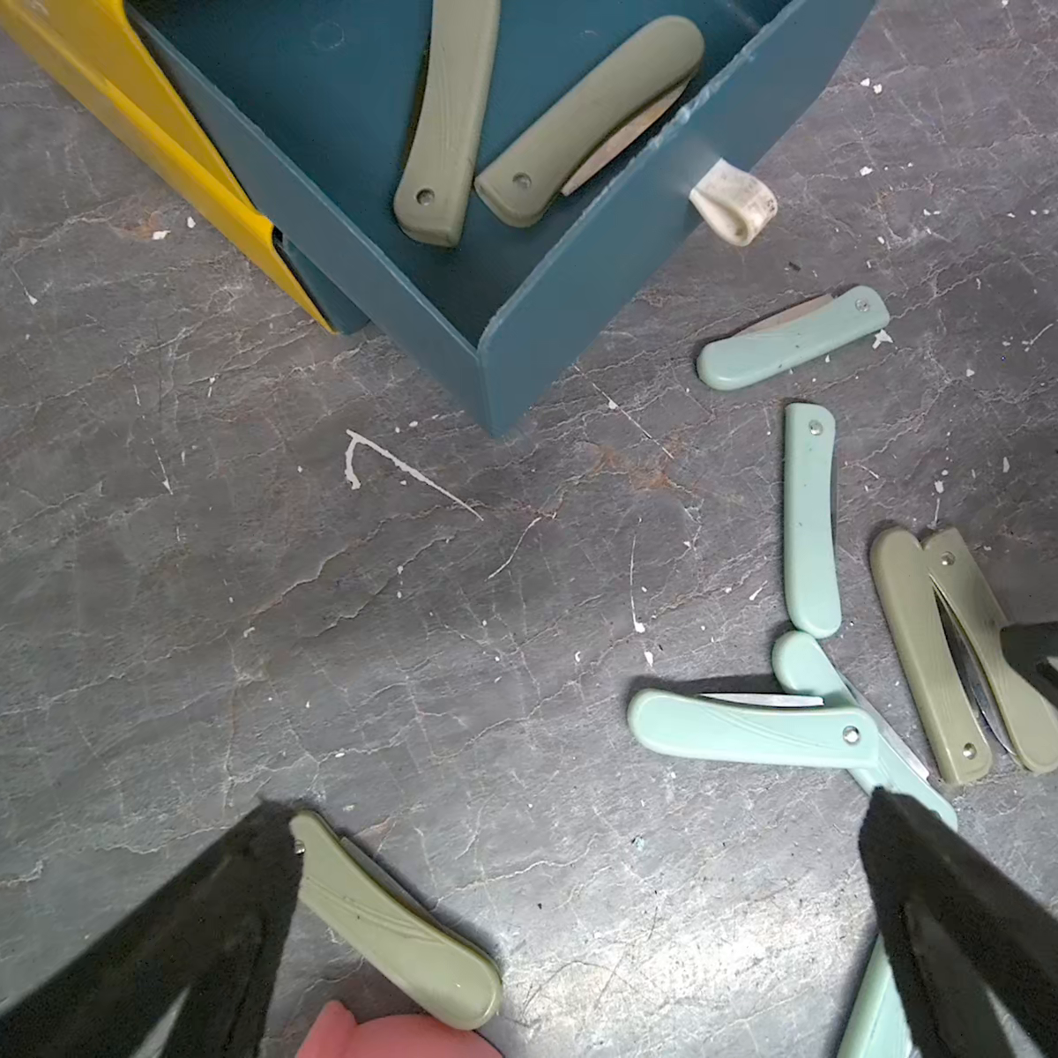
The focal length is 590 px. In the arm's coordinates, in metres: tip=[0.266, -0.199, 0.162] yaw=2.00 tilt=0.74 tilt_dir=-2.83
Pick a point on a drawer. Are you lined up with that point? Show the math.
Drawer: pixel (295, 78)
Spot straight below the gripper: (546, 746)
Offset right in the picture ≈ -0.091 m
Offset up in the picture ≈ 0.205 m
Picture right, in the arm's axes = (cos(yaw), sin(yaw)) = (cos(2.00), sin(2.00)) = (-0.416, 0.909)
Picture up, in the arm's axes = (-sin(yaw), cos(yaw)) = (-0.909, -0.416)
Move = offset right × picture right + offset up × picture up = -0.091 × (-0.416, 0.909) + 0.205 × (-0.909, -0.416) = (-0.148, -0.168) m
Target = tip + move = (0.266, -0.199) + (-0.148, -0.168) = (0.118, -0.367) m
Distance to move = √((-0.148)² + (-0.168)²) = 0.224 m
Lined up (within 0.02 m)? 0.224 ≥ 0.02, so no
